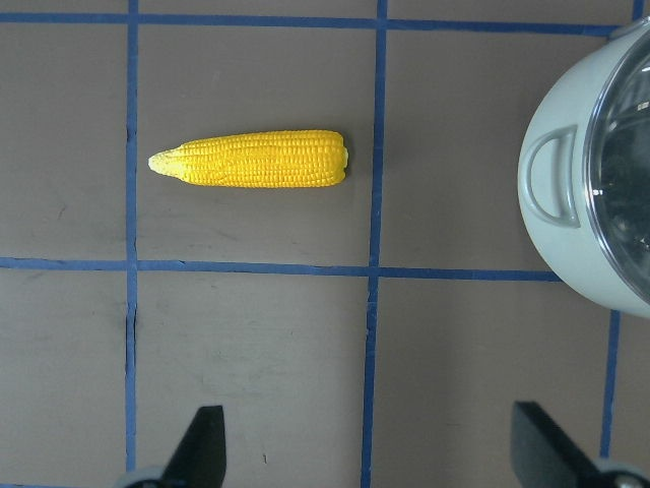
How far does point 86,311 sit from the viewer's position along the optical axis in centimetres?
46.4

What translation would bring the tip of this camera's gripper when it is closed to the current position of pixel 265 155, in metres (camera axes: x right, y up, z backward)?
(-0.067, 0.135, -0.249)

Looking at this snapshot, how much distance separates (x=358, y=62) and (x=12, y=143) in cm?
34.3

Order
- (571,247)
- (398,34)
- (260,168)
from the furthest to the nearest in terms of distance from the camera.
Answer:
(398,34) → (260,168) → (571,247)

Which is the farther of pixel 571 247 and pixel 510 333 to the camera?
pixel 510 333

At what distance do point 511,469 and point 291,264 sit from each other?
0.986ft

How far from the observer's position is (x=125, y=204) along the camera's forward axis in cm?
45.7

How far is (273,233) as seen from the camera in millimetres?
458

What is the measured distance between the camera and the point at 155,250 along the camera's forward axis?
460mm

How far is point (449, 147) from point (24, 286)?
1.434 ft

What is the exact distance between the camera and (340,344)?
46.4 cm

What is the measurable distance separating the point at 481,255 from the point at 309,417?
0.767 ft

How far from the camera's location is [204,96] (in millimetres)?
450

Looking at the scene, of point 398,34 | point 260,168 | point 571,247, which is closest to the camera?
point 571,247

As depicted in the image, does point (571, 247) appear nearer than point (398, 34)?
Yes

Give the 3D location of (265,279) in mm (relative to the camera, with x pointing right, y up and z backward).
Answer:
(-63, -35, -461)

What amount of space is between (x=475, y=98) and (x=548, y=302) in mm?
210

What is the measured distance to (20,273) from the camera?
18.19 inches

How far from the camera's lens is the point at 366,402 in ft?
1.53

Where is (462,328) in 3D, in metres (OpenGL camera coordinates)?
(0.131, -0.084, -0.461)

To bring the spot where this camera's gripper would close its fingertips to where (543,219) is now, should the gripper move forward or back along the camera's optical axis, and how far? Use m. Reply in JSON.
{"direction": "forward", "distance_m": 0.185}

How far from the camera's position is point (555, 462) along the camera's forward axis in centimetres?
11.7

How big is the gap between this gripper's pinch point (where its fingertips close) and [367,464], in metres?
0.35

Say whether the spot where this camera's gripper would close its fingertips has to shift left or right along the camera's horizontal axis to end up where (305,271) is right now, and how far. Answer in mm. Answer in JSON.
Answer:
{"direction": "left", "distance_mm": 36}

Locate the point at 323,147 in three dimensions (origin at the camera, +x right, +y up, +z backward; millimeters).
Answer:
(-5, 83, -407)

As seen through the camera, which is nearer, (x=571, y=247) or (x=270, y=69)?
(x=571, y=247)

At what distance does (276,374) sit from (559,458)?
37.7 centimetres
